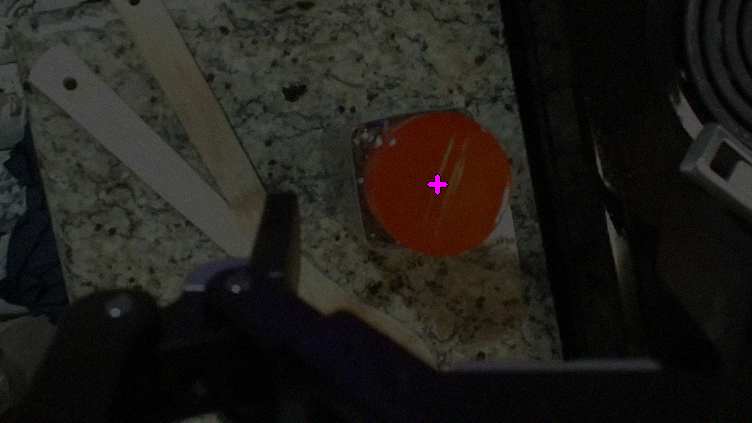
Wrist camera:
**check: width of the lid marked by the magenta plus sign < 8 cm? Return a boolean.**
True

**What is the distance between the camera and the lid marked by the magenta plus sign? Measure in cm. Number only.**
25.4

